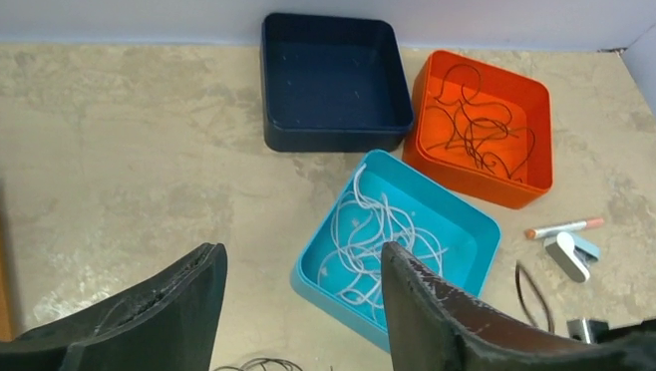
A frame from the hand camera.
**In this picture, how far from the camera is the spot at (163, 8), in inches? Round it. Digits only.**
21

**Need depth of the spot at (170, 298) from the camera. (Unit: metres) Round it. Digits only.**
0.09

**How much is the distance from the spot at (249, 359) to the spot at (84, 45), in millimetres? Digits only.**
450

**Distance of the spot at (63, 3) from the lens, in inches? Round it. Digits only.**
20

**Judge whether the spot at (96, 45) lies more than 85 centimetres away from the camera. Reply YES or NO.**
NO

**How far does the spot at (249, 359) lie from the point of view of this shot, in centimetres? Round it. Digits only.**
44

